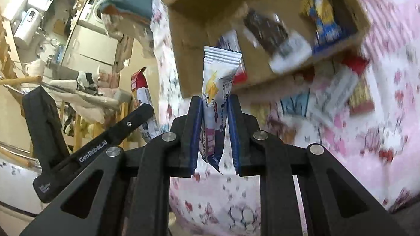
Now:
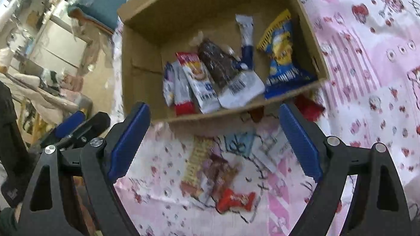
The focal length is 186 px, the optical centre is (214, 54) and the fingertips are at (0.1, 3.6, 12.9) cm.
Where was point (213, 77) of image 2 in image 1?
[263, 45]
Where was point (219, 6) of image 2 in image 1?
out of view
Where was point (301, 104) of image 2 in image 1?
[347, 61]
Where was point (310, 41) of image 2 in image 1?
out of view
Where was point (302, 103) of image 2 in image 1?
[348, 59]
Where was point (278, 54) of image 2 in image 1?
[321, 13]
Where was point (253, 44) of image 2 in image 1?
[296, 10]
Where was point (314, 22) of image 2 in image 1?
out of view
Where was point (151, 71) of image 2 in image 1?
[200, 48]
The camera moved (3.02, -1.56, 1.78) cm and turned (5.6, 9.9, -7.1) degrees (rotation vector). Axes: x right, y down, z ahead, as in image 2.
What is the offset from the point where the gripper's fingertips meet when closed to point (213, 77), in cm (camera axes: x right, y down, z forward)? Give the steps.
Match in image 1: (263, 45)
Lens distortion: small
Corrected for the turn = (263, 45) rotated by (-5.6, -9.9, 7.1) degrees = (230, 67)
Shift in x = 230 - 213 = 17 px
Pixels from centre = 230 - 214 = 16 px
Depth = (focal length * move right - pixels from centre * move ahead) / shift = (186 * 3.02 - 16 * 1.78) / 17 = (561.72 - 28.48) / 17 = 533.24 / 17 = 31.4 cm
Right of the camera = (x - centre x) * depth / focal length = (213 - 214) * 31.4 / 186 = -0.2 cm
Down from the camera = (y - centre y) * depth / focal length = (77 - 54) * 31.4 / 186 = 3.9 cm
From the fingertips = (right, down, depth) - fingertips = (-0.2, 3.9, 31.4) - (0.1, 3.6, 12.9) = (-0.3, 0.3, 18.5) cm
Between the fingers? no
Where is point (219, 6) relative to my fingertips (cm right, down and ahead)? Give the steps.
Match in image 1: out of view, so can't triangulate
Depth by eye ≈ 32.2 cm
Right of the camera ≈ 0.8 cm
Down from the camera ≈ -8.5 cm
From the fingertips = (right, down, depth) - fingertips = (0.8, -8.5, 32.2) - (0.1, 3.6, 12.9) = (0.7, -12.1, 19.3) cm
Between the fingers? no
